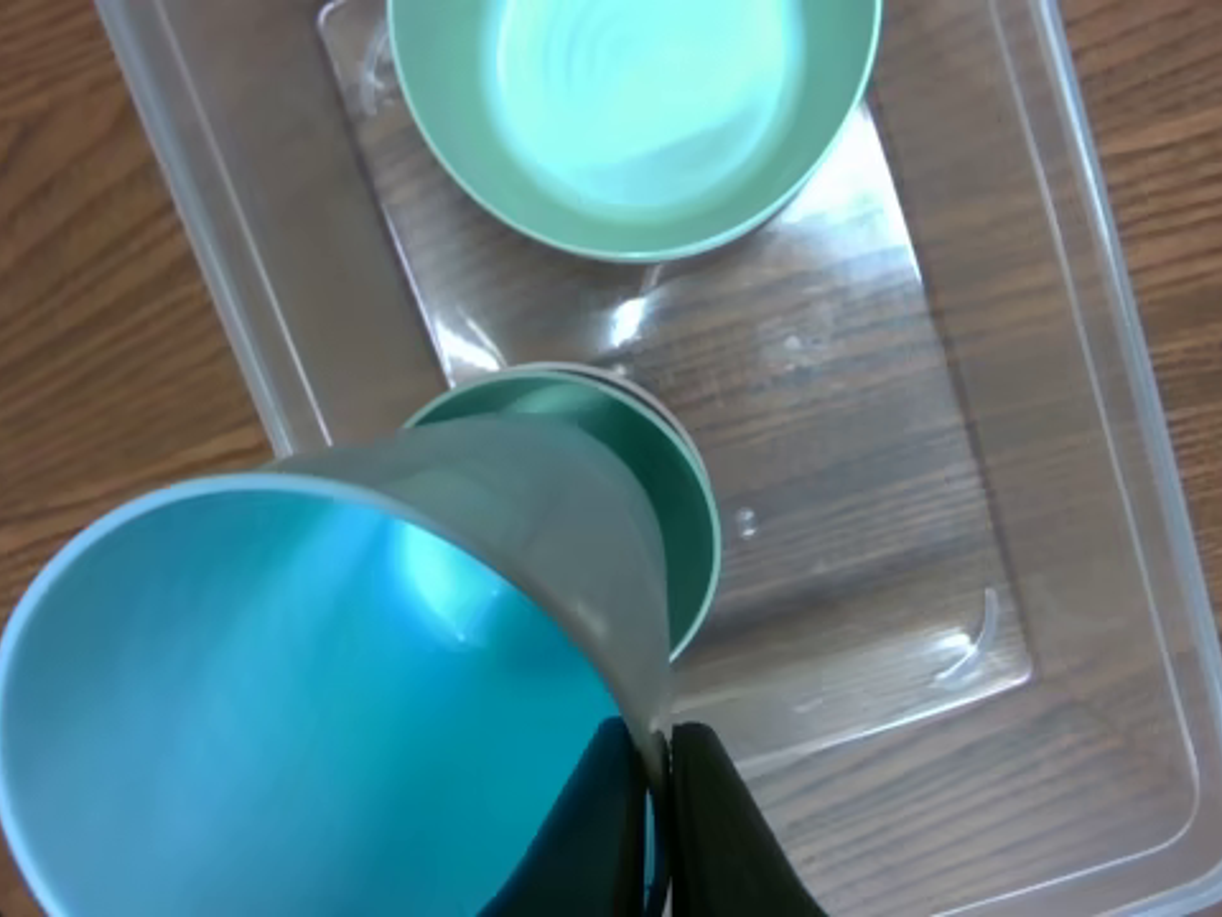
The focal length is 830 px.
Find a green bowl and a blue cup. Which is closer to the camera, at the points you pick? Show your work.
Green bowl: at (635, 118), depth ≈ 24.6 cm
Blue cup: at (243, 752), depth ≈ 11.7 cm
Depths: 11.7 < 24.6
Closer: blue cup
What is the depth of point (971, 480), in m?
0.279
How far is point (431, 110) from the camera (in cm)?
20.9
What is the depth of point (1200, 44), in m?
0.255
